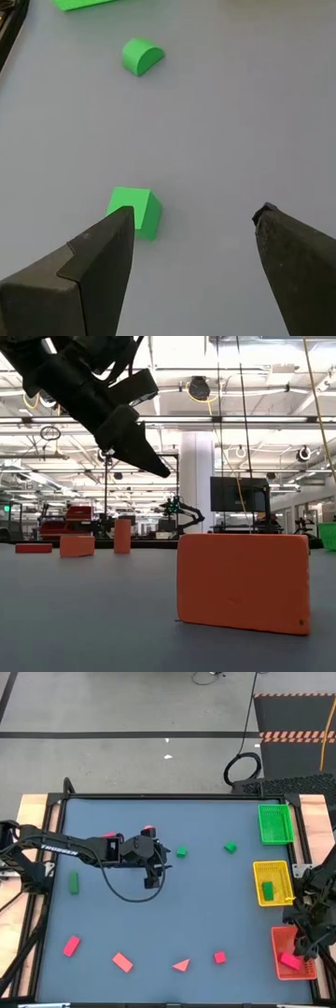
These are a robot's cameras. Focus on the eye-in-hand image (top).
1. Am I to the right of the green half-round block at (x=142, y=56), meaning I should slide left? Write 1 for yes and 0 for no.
1
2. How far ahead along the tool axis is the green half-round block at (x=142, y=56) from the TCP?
22.9 centimetres.
